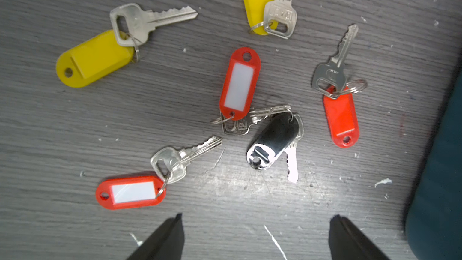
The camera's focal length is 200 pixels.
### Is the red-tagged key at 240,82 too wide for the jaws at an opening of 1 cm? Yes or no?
Yes.

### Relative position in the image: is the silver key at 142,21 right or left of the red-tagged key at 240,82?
Left.

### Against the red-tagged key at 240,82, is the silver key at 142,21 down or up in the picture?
Up.

